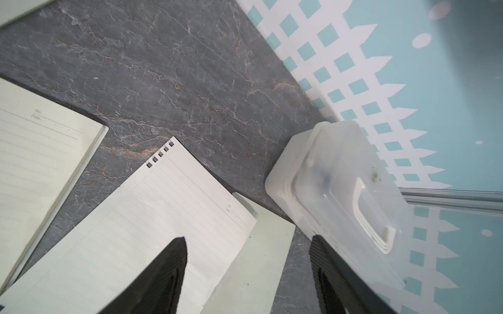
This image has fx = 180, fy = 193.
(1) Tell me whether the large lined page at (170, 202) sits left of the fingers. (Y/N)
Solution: Y
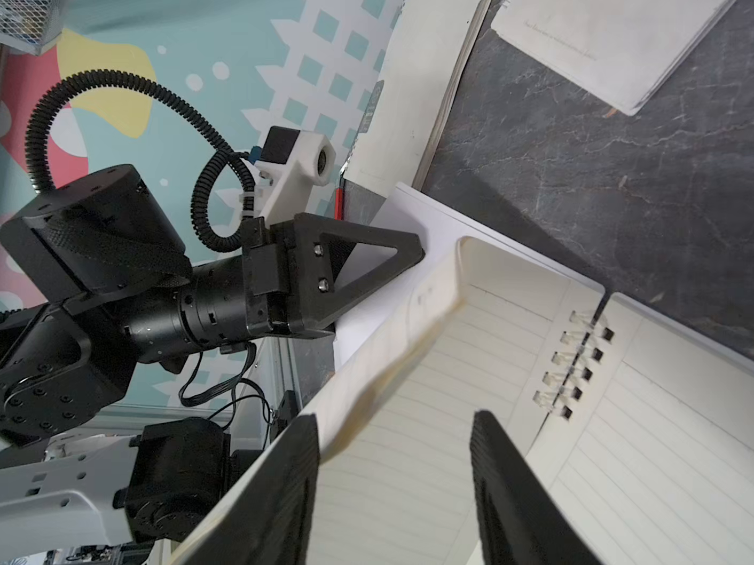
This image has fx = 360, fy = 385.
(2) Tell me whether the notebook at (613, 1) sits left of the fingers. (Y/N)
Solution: N
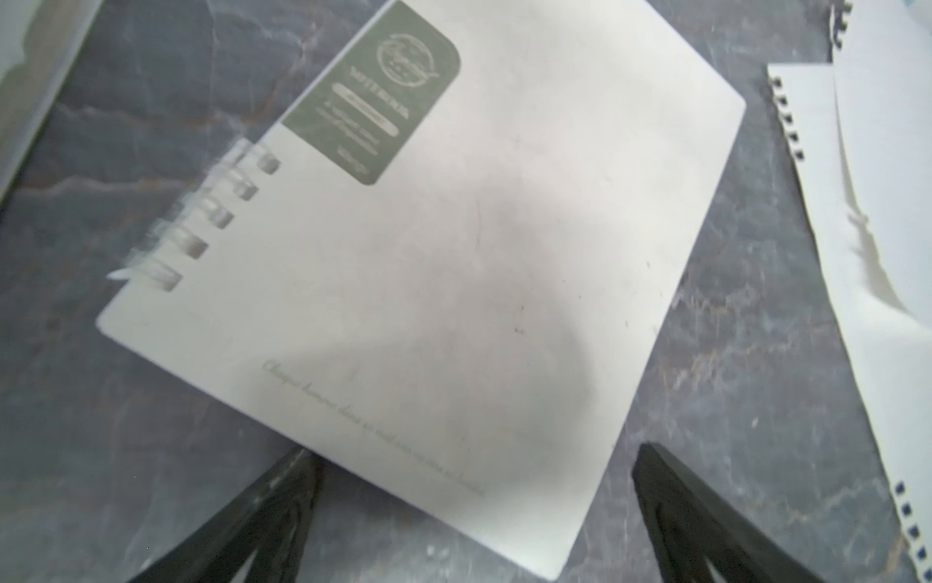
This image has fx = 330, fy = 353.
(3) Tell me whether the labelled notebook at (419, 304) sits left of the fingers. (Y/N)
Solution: Y
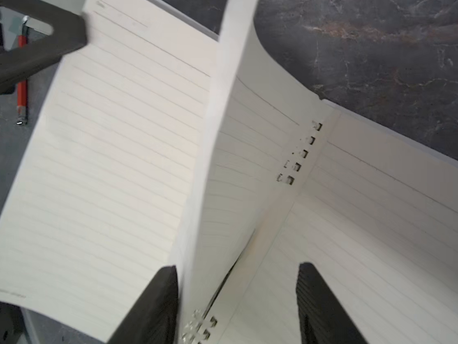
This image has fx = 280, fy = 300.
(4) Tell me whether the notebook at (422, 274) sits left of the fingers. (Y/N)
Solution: N
